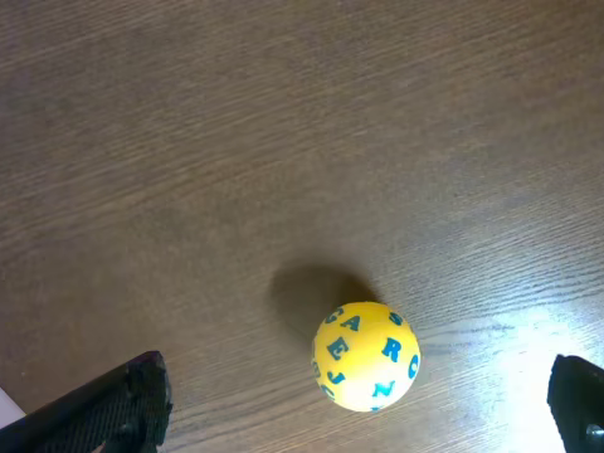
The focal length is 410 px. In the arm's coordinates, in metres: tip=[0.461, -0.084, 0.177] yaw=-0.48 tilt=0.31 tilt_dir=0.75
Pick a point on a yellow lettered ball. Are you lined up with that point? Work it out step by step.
Yellow lettered ball: pixel (365, 351)
Spot straight below the gripper: (335, 240)
Offset right in the picture ≈ 0.014 m
Offset up in the picture ≈ -0.053 m
Picture right, in the arm's axes = (cos(yaw), sin(yaw)) = (cos(-0.48), sin(-0.48)) = (0.887, -0.462)
Picture up, in the arm's axes = (-sin(yaw), cos(yaw)) = (0.462, 0.887)
Move = offset right · picture right + offset up · picture up = 0.014 · (0.887, -0.462) + (-0.053) · (0.462, 0.887) = (-0.012, -0.053) m
Goal = tip + move = (0.461, -0.084) + (-0.012, -0.053) = (0.449, -0.137) m
Length of the move = √((-0.012)² + (-0.053)²) = 0.054 m
Lined up (within 0.02 m)? 0.054 ≥ 0.02, so no
